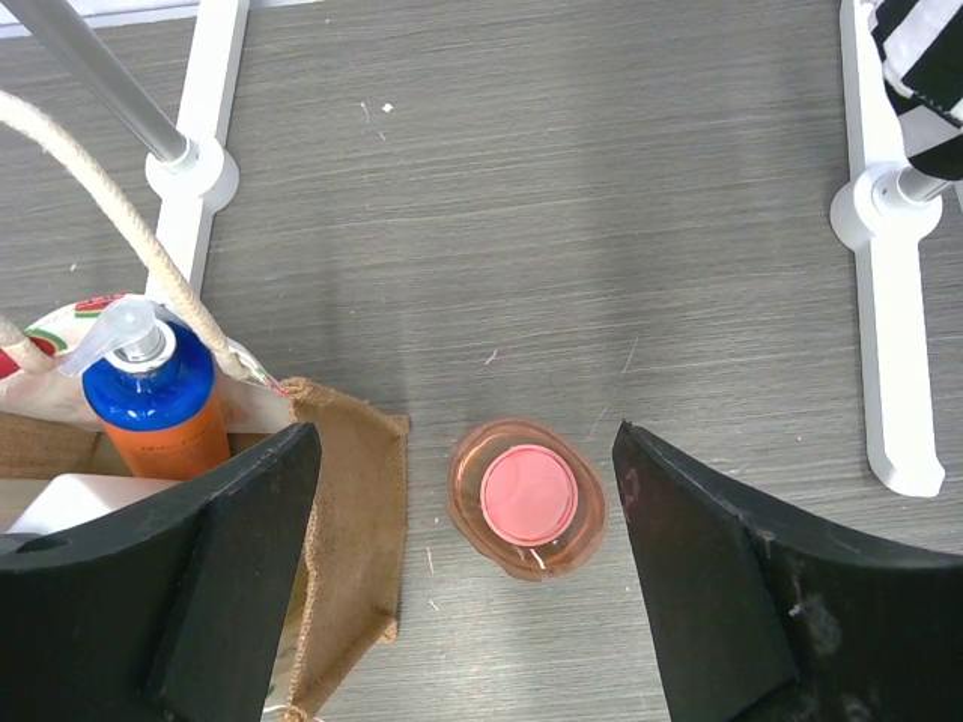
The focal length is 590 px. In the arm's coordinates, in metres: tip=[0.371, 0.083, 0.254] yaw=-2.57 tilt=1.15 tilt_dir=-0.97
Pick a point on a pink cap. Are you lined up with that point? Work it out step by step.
Pink cap: pixel (525, 497)
Spot straight below the gripper: (480, 468)
Offset right in the image ≈ 0.016 m
Offset up in the image ≈ -0.010 m
Image right, in the arm's axes = (cos(yaw), sin(yaw)) = (cos(-2.57), sin(-2.57)) = (-0.841, -0.541)
Image up, in the arm's axes = (-sin(yaw), cos(yaw)) = (0.541, -0.841)
Move = offset right × image right + offset up × image up = 0.016 × (-0.841, -0.541) + (-0.010) × (0.541, -0.841) = (-0.019, 0.000) m
Target = tip + move = (0.371, 0.083) + (-0.019, 0.000) = (0.352, 0.083) m
Length of the move = √((-0.019)² + 0.000²) = 0.019 m
Lined up (within 0.02 m)? 0.019 < 0.02, so yes
